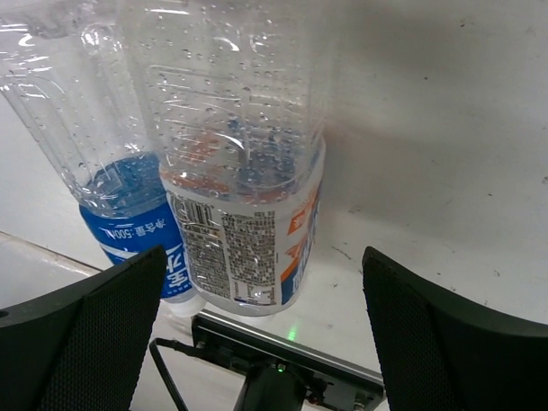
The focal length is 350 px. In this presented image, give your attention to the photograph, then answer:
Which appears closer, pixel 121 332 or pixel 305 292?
pixel 121 332

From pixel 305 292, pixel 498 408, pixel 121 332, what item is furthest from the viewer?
pixel 305 292

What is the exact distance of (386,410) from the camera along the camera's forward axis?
0.366 metres

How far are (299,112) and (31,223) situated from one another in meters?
0.311

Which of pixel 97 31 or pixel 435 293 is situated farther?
pixel 97 31

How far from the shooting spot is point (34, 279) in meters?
0.433

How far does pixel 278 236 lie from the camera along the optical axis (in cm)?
14.5

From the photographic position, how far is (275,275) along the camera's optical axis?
163 millimetres

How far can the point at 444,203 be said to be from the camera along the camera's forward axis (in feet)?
0.582

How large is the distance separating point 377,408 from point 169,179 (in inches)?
14.05

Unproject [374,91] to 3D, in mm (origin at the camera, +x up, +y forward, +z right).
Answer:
(50, 153, 44)

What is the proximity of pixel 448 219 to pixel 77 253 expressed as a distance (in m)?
0.338

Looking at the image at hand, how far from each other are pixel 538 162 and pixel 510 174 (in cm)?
1.1

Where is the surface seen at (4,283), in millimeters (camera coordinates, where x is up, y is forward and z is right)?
(-108, 480, -371)

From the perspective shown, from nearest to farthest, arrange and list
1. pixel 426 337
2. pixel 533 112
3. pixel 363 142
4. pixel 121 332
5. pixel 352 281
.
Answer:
pixel 426 337 < pixel 121 332 < pixel 533 112 < pixel 363 142 < pixel 352 281

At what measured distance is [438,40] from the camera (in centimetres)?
13.3

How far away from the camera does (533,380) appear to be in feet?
0.170

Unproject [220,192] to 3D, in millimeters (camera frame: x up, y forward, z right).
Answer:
(5, 137, -20)

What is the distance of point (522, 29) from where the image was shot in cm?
12.3

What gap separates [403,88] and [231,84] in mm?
79

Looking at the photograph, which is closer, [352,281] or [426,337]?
[426,337]

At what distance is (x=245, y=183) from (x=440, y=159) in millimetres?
94

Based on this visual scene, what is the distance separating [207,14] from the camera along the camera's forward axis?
0.101m
